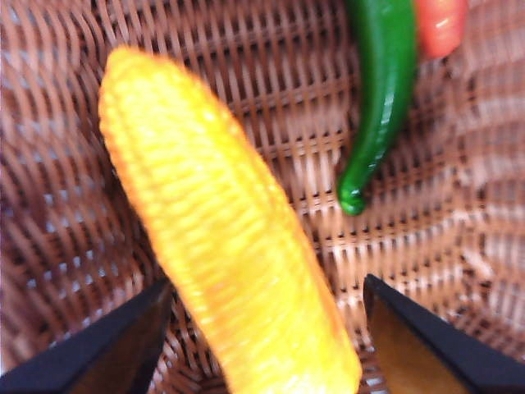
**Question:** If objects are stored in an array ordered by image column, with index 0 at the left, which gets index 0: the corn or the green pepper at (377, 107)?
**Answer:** The corn.

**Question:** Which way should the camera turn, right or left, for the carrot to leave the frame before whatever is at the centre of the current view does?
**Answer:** Left.

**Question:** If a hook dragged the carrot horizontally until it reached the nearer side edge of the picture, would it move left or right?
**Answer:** Right.

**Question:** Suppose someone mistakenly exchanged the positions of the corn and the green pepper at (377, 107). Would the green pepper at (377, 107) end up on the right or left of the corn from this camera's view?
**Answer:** Left.

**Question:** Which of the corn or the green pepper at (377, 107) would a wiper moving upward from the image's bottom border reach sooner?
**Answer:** The corn.

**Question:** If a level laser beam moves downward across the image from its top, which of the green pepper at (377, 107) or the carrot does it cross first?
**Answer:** The carrot.

